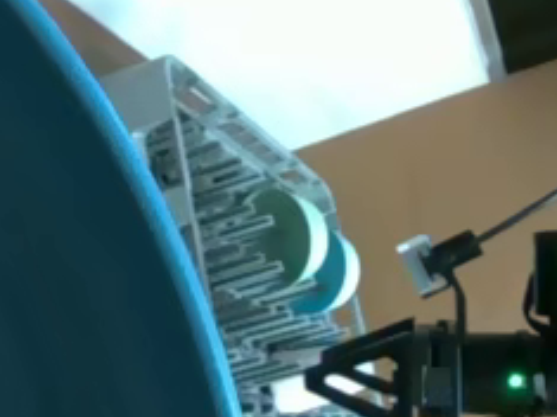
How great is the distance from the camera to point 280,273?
857mm

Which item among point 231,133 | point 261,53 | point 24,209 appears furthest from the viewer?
point 261,53

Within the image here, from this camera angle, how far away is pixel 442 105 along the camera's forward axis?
121.5 cm

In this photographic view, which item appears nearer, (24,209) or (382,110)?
(24,209)

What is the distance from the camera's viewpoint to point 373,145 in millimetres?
1241

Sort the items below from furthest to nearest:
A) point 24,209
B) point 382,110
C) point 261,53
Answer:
point 382,110
point 261,53
point 24,209

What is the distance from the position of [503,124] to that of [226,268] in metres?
0.543

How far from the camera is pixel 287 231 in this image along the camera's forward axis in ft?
2.817

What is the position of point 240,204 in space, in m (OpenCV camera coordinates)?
(-0.043, -0.004, 0.868)

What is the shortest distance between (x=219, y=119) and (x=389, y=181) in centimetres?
47.3

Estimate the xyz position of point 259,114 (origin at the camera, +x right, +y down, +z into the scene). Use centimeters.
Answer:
(-2.8, -13.6, 112.1)

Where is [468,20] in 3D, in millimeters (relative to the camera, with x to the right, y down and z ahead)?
(251, -251, 1033)

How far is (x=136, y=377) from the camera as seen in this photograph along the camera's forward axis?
0.107 meters

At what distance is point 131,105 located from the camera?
2.189 feet

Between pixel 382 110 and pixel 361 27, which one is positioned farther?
pixel 382 110

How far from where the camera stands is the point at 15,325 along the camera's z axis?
11.5 centimetres

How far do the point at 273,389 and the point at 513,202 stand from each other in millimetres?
479

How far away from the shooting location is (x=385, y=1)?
0.938 meters

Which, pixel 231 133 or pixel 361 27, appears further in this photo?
pixel 361 27

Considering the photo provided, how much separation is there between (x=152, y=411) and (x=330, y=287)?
84.8 centimetres

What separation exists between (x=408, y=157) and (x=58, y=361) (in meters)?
1.132

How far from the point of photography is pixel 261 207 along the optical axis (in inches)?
34.29

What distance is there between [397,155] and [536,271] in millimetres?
712
